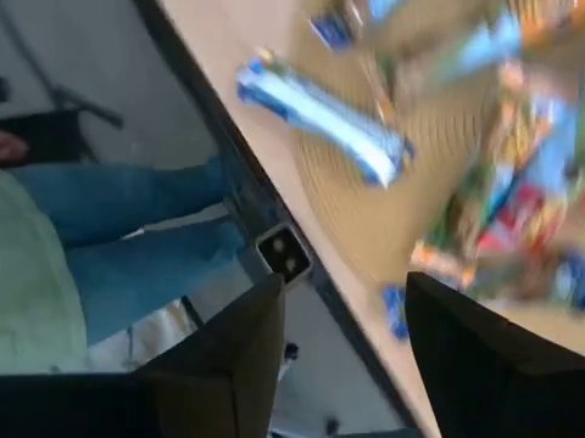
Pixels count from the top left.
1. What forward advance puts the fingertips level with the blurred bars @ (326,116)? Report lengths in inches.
6.7
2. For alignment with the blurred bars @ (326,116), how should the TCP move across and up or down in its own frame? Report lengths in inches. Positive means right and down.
0.1, -1.1
